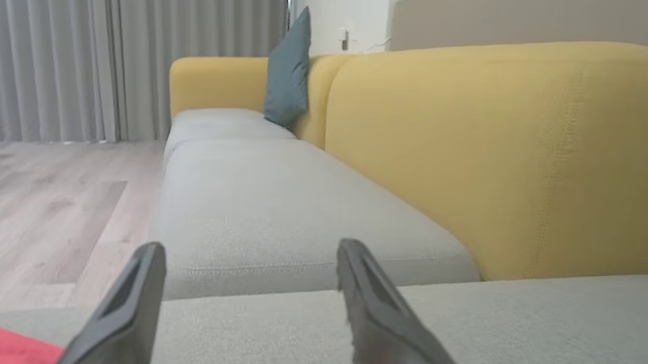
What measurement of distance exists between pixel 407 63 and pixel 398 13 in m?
0.82

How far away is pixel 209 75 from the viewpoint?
277.7 centimetres

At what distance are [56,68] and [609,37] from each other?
139.03 inches

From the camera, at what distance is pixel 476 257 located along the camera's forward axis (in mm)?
849

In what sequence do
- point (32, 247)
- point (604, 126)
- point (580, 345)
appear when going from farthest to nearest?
1. point (32, 247)
2. point (604, 126)
3. point (580, 345)

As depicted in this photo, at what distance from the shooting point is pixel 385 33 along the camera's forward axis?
6.476 ft

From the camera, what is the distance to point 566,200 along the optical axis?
28.66 inches

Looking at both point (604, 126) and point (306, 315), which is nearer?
point (306, 315)

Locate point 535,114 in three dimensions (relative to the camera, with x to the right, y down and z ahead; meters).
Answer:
(0.321, -0.103, 0.743)

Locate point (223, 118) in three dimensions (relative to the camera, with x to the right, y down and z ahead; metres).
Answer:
(-0.506, -0.319, 2.182)

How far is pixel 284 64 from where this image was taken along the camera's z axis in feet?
6.66

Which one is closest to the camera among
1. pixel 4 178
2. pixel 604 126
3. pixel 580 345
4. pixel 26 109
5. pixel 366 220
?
pixel 580 345

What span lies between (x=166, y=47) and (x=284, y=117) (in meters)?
1.98

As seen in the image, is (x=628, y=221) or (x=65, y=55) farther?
(x=65, y=55)

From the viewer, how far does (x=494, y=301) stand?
0.52 meters

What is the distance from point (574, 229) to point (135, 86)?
344.4 cm

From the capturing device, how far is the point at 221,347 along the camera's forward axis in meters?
0.39

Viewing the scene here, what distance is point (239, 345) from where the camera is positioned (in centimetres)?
39.2

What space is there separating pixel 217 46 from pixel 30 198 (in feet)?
7.02

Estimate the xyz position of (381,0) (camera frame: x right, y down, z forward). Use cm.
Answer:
(23.8, -77.7, 200.3)

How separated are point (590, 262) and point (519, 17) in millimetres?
742

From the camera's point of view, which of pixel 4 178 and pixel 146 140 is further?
pixel 146 140

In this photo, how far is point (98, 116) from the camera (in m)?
3.41
